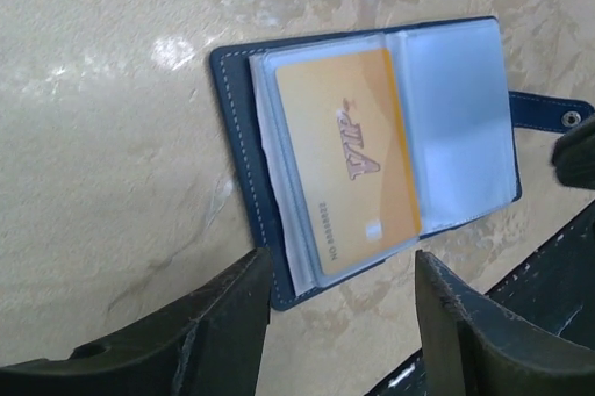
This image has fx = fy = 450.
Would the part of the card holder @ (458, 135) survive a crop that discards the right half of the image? No
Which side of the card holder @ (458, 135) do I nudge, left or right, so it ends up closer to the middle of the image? Right
